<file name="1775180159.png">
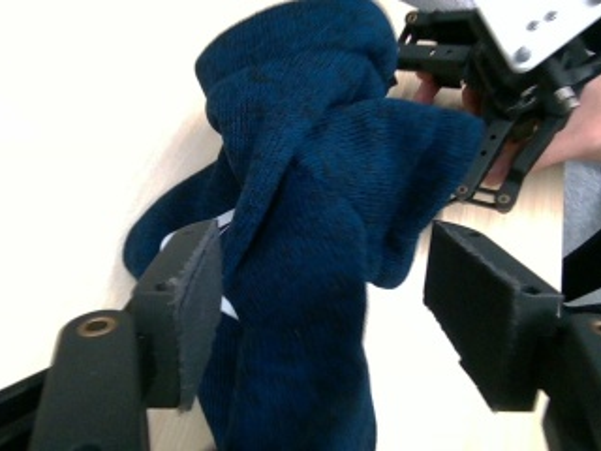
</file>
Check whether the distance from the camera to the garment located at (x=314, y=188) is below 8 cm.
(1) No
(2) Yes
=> (1) No
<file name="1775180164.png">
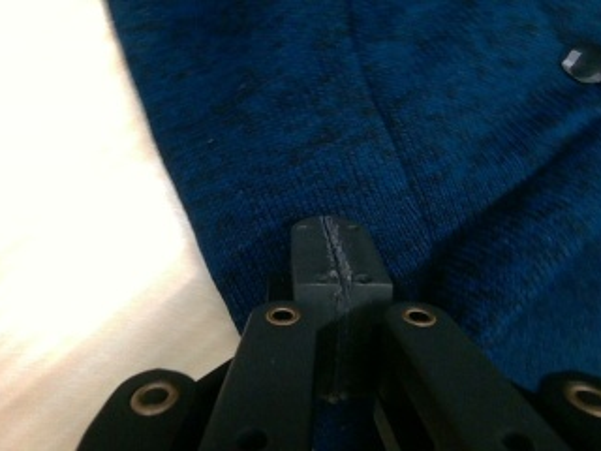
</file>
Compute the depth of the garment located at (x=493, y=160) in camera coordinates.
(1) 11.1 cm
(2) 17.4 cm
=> (1) 11.1 cm
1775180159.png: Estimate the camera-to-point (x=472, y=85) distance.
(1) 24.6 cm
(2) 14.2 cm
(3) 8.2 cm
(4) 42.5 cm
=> (1) 24.6 cm
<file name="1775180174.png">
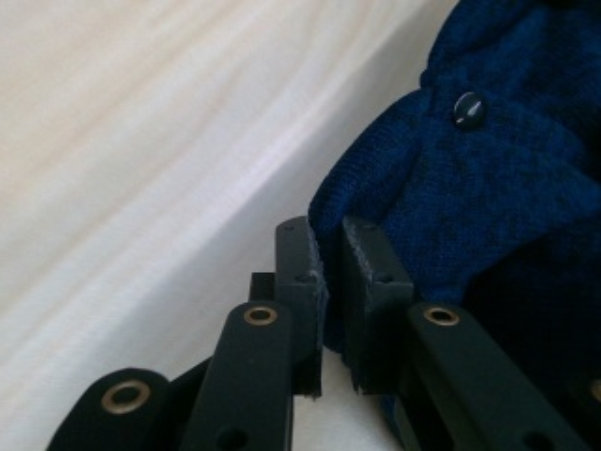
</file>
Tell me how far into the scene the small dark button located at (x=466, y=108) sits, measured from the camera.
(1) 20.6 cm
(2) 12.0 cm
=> (2) 12.0 cm
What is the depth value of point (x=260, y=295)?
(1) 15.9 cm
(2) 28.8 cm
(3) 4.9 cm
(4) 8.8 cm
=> (4) 8.8 cm
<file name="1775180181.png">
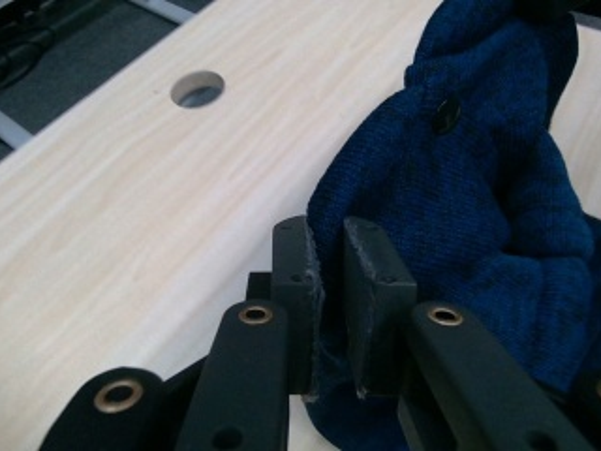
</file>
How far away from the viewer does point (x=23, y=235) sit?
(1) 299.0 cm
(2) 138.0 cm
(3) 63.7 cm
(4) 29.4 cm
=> (4) 29.4 cm
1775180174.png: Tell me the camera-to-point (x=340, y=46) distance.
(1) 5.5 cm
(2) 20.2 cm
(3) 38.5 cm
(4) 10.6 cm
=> (2) 20.2 cm
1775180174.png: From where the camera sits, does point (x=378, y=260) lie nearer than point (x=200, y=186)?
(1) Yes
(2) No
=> (1) Yes
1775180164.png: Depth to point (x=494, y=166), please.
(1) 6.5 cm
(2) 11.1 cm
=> (2) 11.1 cm
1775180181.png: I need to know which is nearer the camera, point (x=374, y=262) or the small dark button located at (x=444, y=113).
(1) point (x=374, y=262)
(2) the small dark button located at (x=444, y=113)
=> (1) point (x=374, y=262)
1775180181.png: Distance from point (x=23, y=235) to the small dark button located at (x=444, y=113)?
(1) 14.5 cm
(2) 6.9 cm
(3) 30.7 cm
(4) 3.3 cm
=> (3) 30.7 cm
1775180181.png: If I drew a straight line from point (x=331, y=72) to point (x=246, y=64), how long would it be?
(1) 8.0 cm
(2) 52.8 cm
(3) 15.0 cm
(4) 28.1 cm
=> (1) 8.0 cm
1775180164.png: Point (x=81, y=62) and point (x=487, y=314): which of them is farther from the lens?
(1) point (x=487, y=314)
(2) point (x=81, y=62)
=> (2) point (x=81, y=62)
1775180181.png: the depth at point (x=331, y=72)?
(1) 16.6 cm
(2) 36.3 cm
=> (2) 36.3 cm
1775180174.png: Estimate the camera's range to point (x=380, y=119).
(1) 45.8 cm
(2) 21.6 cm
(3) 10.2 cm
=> (3) 10.2 cm
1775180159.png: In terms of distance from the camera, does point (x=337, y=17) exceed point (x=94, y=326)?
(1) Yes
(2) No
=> (1) Yes
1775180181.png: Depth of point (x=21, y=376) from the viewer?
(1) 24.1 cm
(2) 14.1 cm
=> (1) 24.1 cm
